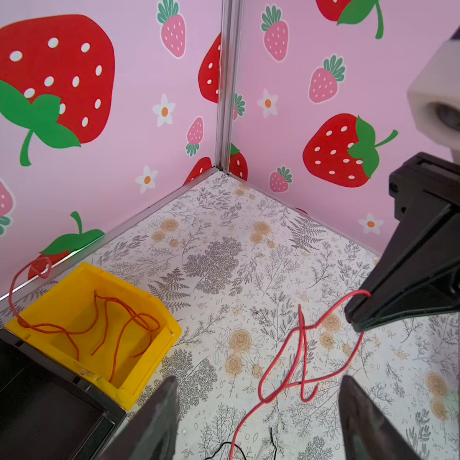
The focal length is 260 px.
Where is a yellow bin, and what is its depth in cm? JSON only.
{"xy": [65, 307], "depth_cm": 39.0}
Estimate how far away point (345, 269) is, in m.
0.604
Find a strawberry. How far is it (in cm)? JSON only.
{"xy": [339, 155], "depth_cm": 63.8}
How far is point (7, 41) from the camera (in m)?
0.318
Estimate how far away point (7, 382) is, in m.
0.346
